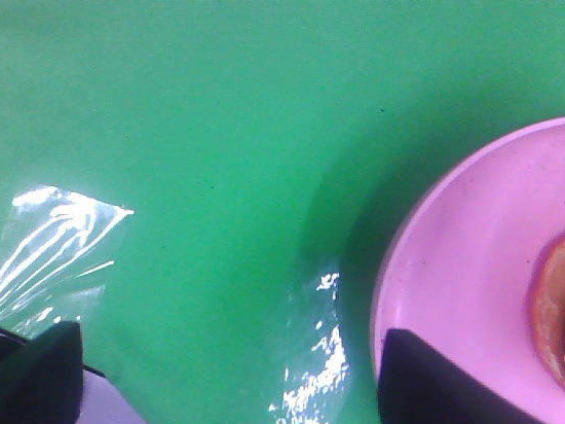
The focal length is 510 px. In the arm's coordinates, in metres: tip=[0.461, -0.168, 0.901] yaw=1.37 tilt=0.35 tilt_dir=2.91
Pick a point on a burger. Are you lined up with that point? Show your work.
Burger: pixel (549, 309)
Spot straight below the gripper: (227, 289)
Error right in the picture ~ 0.156 m
Error up in the picture ~ -0.009 m
Picture right, in the arm's axes = (cos(yaw), sin(yaw)) = (cos(1.37), sin(1.37)) = (0.199, 0.980)
Picture up, in the arm's axes = (-sin(yaw), cos(yaw)) = (-0.980, 0.199)
Move = error right * picture right + error up * picture up = 0.156 * (0.199, 0.980) + (-0.009) * (-0.980, 0.199) = (0.040, 0.151) m
Goal = tip + move = (0.461, -0.168) + (0.040, 0.151) = (0.501, -0.017) m
Length of the move = sqrt(0.040**2 + 0.151**2) = 0.156 m
Lined up (within 0.02 m)? 0.156 >= 0.02, so no
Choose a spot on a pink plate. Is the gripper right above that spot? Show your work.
Pink plate: pixel (451, 298)
Spot straight below the gripper: (227, 289)
Error right in the picture ~ 0.108 m
Error up in the picture ~ -0.005 m
Picture right, in the arm's axes = (cos(yaw), sin(yaw)) = (cos(1.37), sin(1.37)) = (0.199, 0.980)
Picture up, in the arm's axes = (-sin(yaw), cos(yaw)) = (-0.980, 0.199)
Move = error right * picture right + error up * picture up = 0.108 * (0.199, 0.980) + (-0.005) * (-0.980, 0.199) = (0.026, 0.105) m
Goal = tip + move = (0.461, -0.168) + (0.026, 0.105) = (0.487, -0.063) m
Length of the move = sqrt(0.026**2 + 0.105**2) = 0.108 m
Lined up (within 0.02 m)? 0.108 >= 0.02, so no
